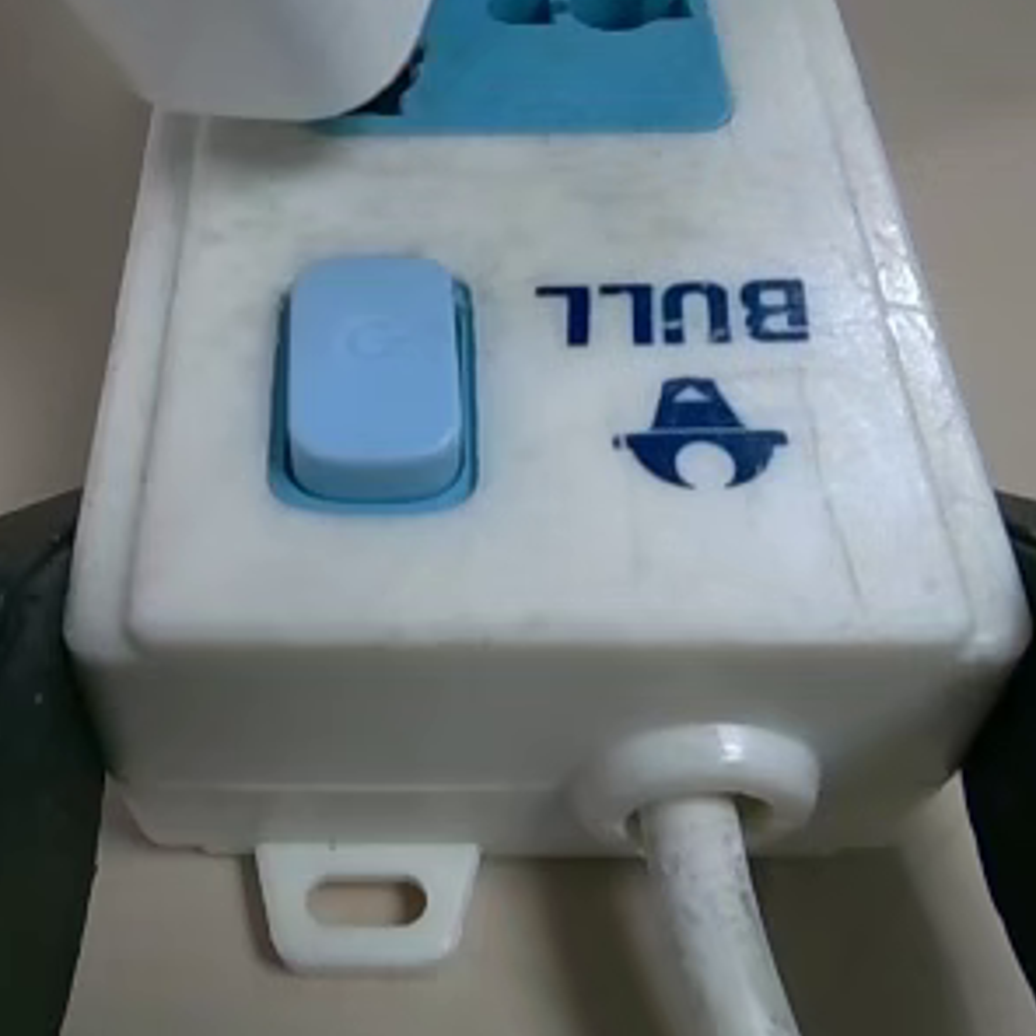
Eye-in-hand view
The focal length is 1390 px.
The distance between the lens and the switch @ [376, 379] is 8.6 cm.
In reality, the switch @ [376, 379] is 1.2 cm wide.
